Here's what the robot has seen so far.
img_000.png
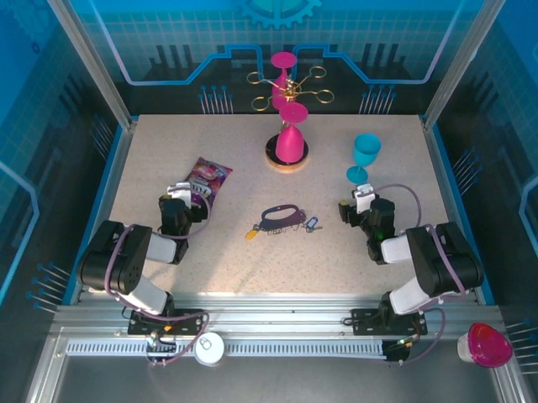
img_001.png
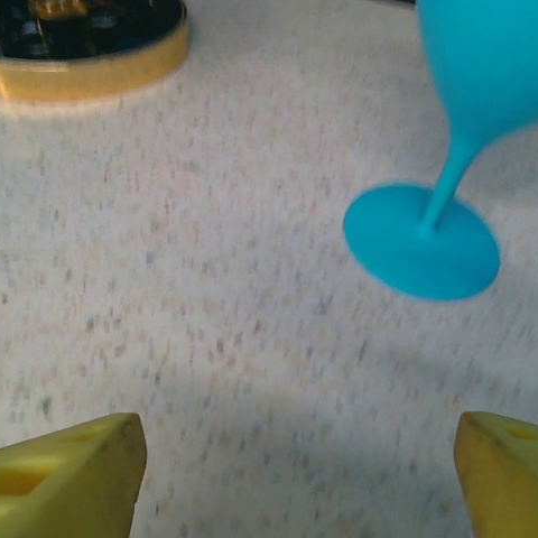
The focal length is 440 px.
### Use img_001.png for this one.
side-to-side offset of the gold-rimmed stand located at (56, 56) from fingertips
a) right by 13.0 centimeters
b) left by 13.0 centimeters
b)

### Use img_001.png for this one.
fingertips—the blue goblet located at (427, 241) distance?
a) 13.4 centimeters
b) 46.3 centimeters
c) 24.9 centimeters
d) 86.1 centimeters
a)

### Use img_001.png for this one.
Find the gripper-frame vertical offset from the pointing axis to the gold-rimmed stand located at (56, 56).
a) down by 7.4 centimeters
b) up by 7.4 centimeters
b)

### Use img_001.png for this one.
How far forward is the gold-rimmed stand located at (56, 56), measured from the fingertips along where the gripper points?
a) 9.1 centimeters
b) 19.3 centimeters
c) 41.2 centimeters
b)

